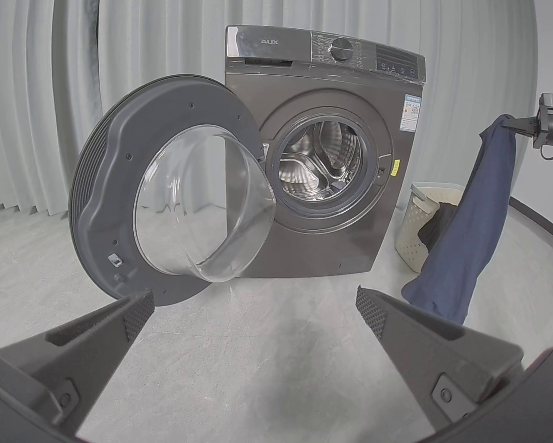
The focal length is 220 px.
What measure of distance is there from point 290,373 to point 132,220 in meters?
0.579

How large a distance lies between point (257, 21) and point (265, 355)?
1306 mm

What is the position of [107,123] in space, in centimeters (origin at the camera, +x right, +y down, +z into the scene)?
(-21.4, -11.8, 20.5)

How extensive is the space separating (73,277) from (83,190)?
798 mm

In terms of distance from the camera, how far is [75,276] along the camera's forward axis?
67.5 centimetres

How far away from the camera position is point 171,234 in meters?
0.288

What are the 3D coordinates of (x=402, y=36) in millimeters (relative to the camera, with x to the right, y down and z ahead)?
(749, -985, 848)

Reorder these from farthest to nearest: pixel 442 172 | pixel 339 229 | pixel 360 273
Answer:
1. pixel 442 172
2. pixel 360 273
3. pixel 339 229

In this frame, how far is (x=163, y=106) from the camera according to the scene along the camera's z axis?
24.6 centimetres

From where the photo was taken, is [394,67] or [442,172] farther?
[442,172]

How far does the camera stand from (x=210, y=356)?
57.7cm

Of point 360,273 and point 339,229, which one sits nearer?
point 339,229

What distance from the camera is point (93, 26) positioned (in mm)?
534

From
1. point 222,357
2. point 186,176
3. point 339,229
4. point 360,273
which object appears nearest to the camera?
point 186,176

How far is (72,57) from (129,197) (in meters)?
1.106

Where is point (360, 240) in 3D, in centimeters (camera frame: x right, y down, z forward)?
(31.1, 7.6, 79.5)

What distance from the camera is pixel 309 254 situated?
79.7 cm

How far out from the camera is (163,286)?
0.368 metres

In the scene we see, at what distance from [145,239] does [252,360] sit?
49.5 cm

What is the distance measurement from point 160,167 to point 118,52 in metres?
0.996

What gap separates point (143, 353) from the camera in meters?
0.532

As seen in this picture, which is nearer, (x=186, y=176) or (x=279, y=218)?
(x=186, y=176)

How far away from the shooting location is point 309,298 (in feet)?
2.641
